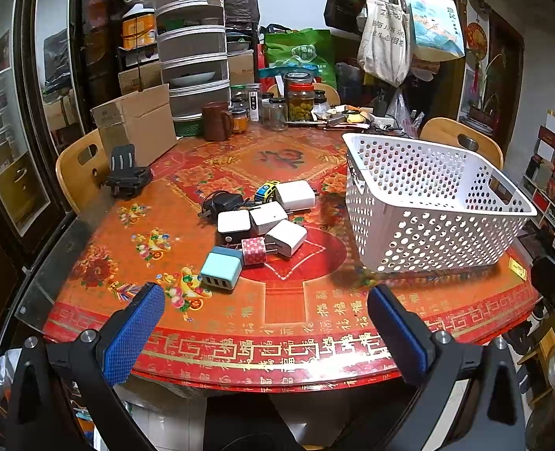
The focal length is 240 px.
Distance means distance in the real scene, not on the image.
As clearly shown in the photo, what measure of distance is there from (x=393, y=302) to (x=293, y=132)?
72.2 cm

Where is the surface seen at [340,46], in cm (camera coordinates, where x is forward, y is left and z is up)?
(113.9, -40.6, 109.7)

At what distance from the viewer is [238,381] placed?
20.0cm

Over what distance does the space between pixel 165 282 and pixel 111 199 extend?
305 millimetres

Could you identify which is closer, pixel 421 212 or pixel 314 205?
pixel 421 212

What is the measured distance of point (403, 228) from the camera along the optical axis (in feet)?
0.748

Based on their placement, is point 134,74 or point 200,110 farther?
point 134,74

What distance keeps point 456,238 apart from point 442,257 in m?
0.040

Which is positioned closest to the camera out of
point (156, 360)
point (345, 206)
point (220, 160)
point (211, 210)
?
point (156, 360)

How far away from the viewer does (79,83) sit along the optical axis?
62.1 centimetres

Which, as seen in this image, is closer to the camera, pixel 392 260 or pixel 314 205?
pixel 392 260

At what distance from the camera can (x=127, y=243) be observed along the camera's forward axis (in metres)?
0.346

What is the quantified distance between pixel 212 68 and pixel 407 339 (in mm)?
858

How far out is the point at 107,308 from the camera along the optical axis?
250 millimetres

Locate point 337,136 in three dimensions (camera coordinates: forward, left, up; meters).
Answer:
(0.712, -0.193, 0.284)

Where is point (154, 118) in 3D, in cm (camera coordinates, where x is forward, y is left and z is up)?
(54.5, 33.7, 29.1)

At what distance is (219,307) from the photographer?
0.269m

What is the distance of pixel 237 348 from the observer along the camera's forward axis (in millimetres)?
230

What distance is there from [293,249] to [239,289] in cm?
8.8

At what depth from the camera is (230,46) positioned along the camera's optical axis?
0.902 metres

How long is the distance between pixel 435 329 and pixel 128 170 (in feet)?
2.008

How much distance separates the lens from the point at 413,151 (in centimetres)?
35.5

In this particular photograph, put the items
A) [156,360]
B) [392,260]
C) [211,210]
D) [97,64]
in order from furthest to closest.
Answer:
1. [97,64]
2. [211,210]
3. [392,260]
4. [156,360]
